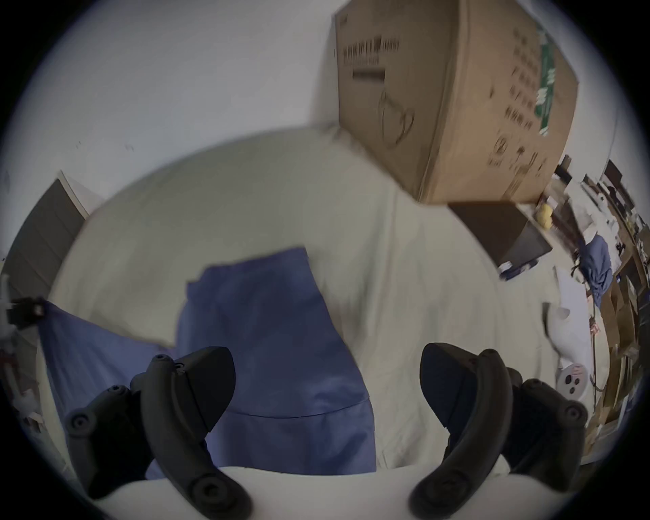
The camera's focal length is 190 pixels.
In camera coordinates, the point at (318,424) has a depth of 124 mm.
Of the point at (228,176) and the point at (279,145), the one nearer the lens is the point at (228,176).
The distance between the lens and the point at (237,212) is 295 mm.
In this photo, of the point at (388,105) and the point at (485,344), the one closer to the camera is the point at (485,344).
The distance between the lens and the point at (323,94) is 563 mm.
